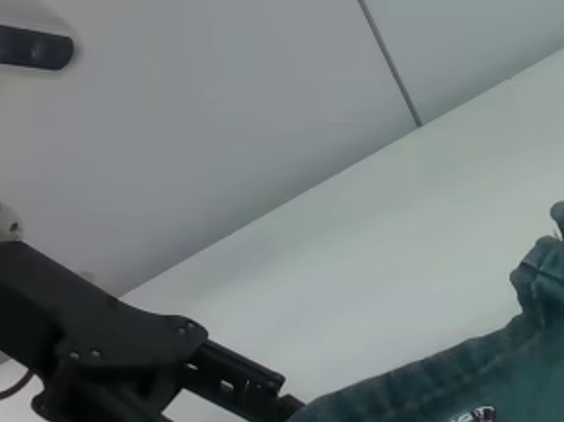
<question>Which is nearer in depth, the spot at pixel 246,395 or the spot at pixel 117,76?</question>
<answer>spot at pixel 246,395</answer>
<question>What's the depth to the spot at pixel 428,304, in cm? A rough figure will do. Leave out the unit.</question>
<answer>58</answer>
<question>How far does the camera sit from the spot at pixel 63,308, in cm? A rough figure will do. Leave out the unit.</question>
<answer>46</answer>
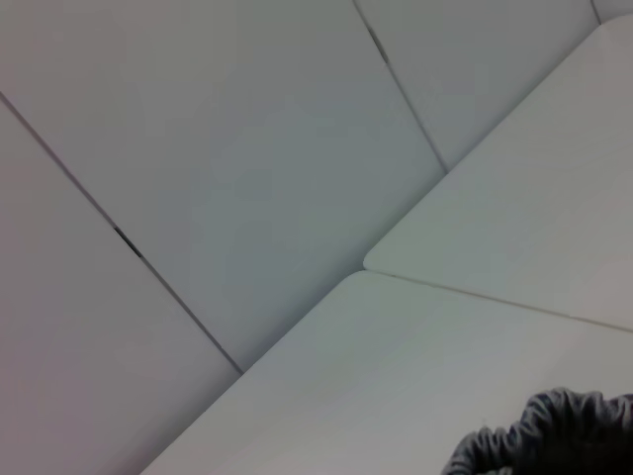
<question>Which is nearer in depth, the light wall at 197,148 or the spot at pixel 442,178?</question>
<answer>light wall at 197,148</answer>
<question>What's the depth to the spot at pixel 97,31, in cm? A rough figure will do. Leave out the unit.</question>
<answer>59</answer>
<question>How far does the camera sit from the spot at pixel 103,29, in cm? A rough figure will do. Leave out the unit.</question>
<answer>59</answer>
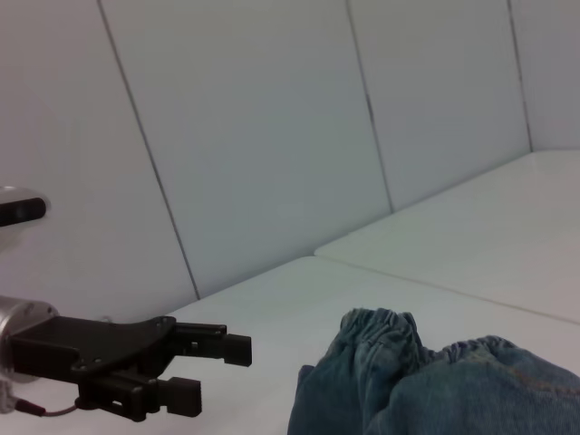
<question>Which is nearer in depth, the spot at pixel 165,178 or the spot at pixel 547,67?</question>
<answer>spot at pixel 165,178</answer>
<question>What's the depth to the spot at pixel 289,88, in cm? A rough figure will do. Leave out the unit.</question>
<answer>87</answer>
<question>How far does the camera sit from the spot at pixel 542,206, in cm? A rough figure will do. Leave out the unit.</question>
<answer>84</answer>
